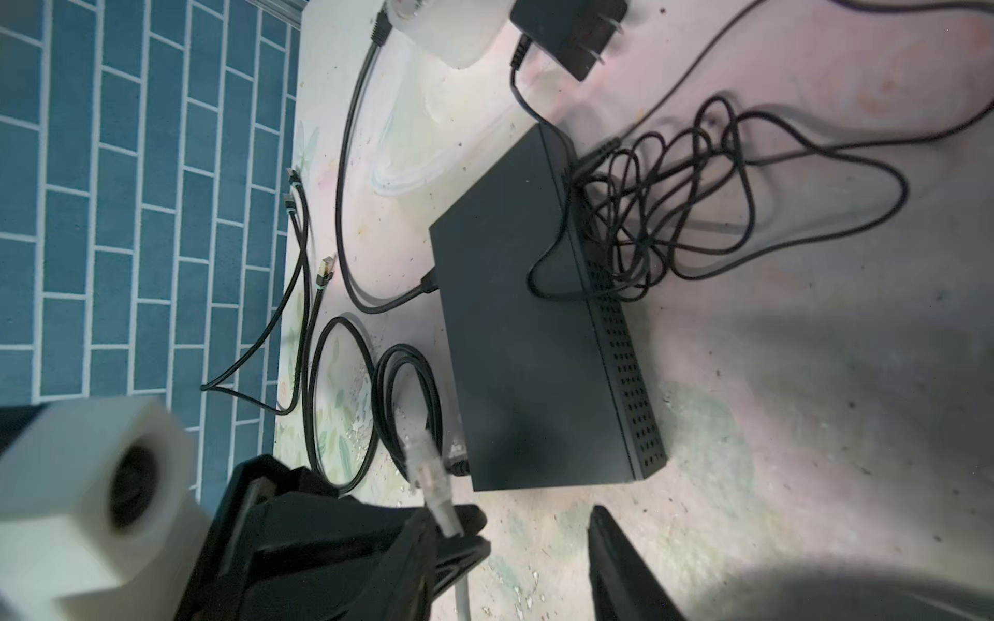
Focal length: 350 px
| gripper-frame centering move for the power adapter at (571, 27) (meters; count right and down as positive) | 0.03, -0.13 |
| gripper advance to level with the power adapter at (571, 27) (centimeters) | 14 |
